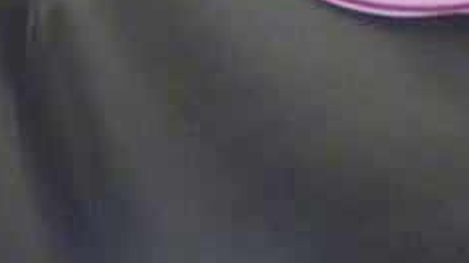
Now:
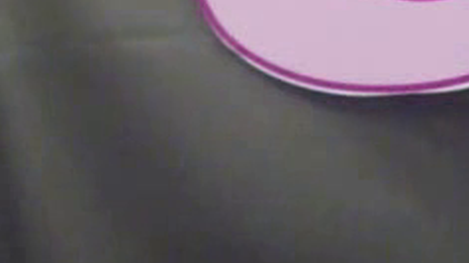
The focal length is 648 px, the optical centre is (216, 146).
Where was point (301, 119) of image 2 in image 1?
[359, 40]
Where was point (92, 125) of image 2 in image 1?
[165, 54]
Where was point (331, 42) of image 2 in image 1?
out of view
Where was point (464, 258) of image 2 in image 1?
out of view
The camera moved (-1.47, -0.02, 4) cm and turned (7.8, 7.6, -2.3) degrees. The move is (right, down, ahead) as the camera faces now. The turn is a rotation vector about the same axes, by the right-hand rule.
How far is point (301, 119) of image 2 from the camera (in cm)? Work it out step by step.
Same point in image 1: (359, 40)
Lens distortion: too large to triangulate
Depth ≈ 42.5 cm
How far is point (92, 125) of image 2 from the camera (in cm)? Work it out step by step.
Same point in image 1: (165, 54)
Lens distortion: too large to triangulate
Depth ≈ 43.3 cm
